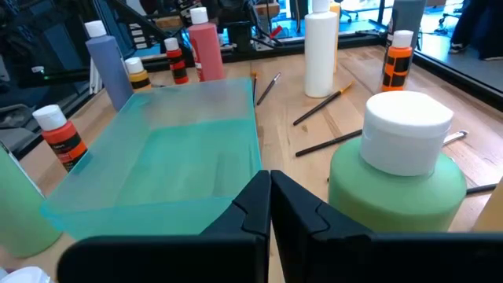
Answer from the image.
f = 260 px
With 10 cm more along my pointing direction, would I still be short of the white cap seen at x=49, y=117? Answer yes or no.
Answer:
Yes.
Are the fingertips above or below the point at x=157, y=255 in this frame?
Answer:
Above.
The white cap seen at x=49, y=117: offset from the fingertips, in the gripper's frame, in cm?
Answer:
left by 24.1, down by 2.4, forward by 18.5
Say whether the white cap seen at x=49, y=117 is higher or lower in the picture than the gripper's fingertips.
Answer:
Higher.
